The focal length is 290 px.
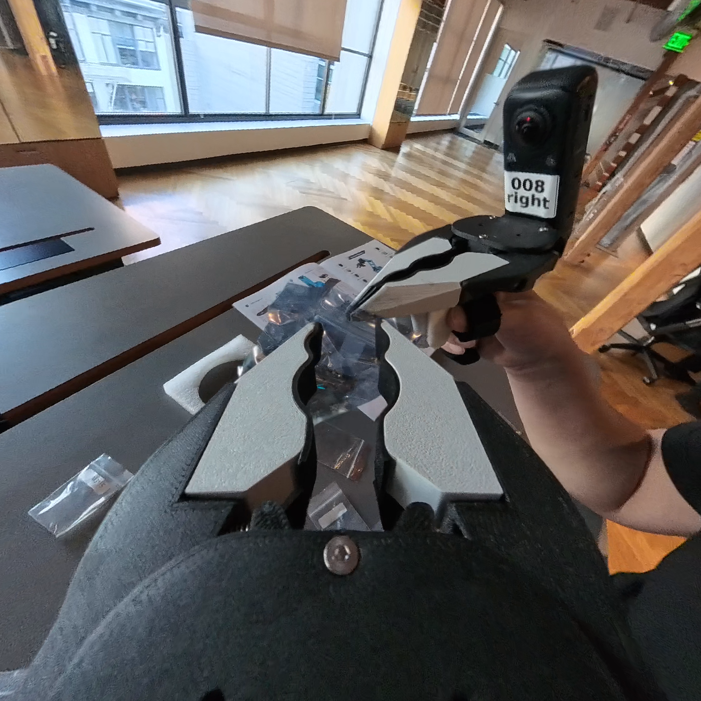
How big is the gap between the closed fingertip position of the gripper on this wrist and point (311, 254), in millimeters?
503

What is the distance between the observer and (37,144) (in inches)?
74.88

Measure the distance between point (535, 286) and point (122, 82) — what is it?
4.415 m

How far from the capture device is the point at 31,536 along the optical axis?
236 mm

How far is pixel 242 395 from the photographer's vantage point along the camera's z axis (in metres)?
0.089

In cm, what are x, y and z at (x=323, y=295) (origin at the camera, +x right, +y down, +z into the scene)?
(-1.6, -3.3, 17.8)

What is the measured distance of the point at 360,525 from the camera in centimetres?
29.6

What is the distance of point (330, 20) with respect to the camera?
3699 millimetres

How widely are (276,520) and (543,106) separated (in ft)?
0.775

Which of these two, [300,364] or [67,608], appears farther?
[300,364]

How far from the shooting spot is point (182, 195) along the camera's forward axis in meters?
2.726

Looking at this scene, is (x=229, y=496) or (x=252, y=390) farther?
(x=252, y=390)

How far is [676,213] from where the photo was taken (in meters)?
4.696

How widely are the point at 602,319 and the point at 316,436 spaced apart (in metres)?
2.622

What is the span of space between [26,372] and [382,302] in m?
0.404

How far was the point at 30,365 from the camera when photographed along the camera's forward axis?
0.327 meters

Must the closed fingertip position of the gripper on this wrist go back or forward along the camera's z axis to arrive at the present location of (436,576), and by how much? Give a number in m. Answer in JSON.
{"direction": "back", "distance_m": 0.105}

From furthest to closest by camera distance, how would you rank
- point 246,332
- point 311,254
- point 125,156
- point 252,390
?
1. point 125,156
2. point 311,254
3. point 246,332
4. point 252,390

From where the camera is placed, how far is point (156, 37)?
2.628m

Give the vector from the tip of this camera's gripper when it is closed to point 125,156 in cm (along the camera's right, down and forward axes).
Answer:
(-200.2, -170.6, 245.9)

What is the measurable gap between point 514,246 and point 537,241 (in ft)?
0.058

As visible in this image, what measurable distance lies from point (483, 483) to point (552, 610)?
23mm

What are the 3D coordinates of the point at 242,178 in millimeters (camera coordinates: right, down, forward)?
(-1208, -1927, 3292)

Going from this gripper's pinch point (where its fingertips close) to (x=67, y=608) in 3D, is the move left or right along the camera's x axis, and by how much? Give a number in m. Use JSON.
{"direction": "left", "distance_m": 0.046}

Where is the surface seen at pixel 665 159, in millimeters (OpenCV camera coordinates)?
(3252, -1973, 3041)

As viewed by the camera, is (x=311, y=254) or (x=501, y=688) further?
(x=311, y=254)

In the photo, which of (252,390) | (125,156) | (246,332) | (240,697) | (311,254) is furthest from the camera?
(125,156)
